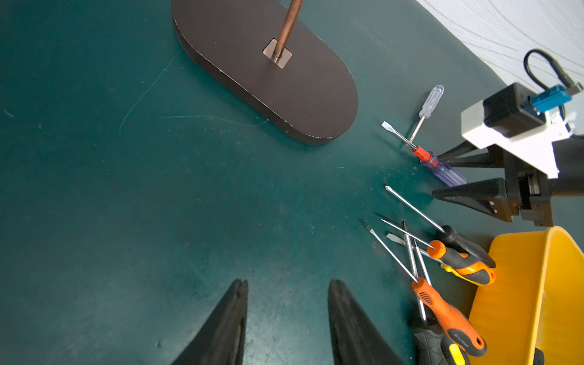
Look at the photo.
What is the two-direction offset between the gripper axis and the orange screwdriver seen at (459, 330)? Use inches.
You'd move 6.5 in right and 4.9 in down.

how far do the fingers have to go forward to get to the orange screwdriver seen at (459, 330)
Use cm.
5.2 cm more.

